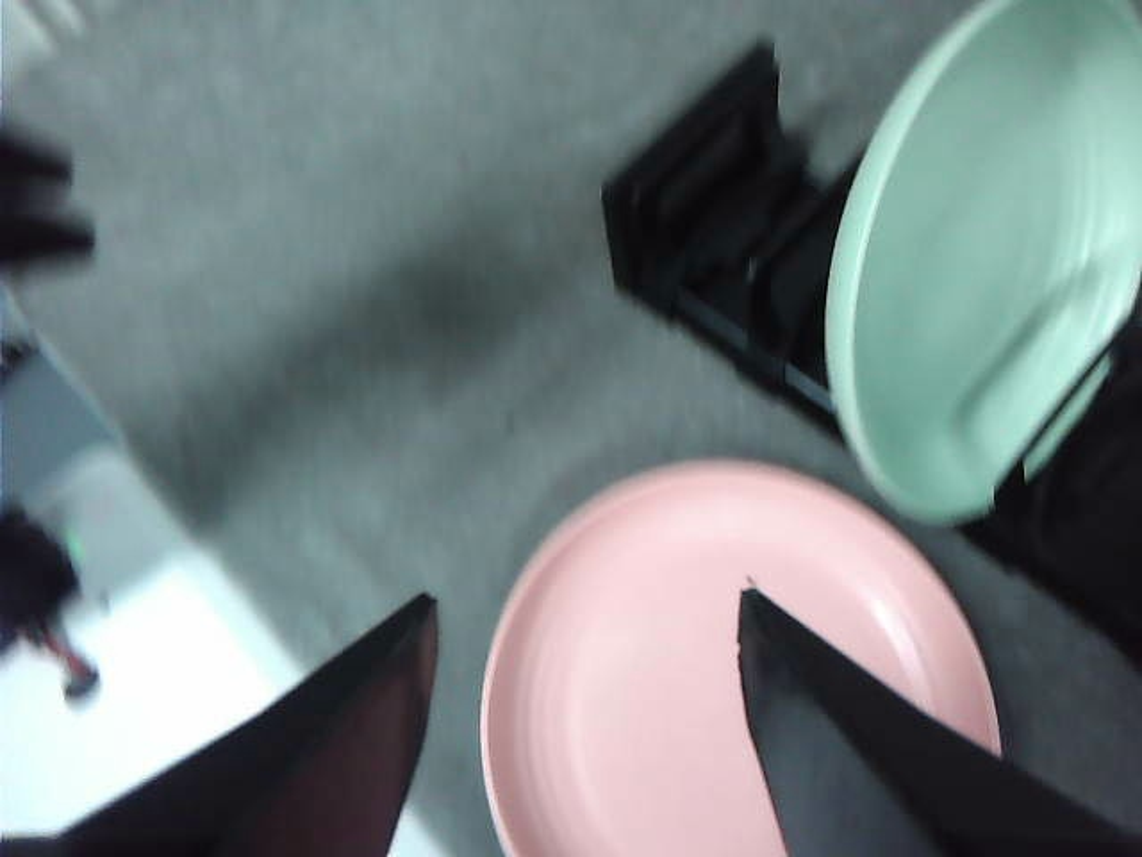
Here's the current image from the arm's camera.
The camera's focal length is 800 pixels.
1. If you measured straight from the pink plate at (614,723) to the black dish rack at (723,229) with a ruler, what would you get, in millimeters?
Just about 251 mm.
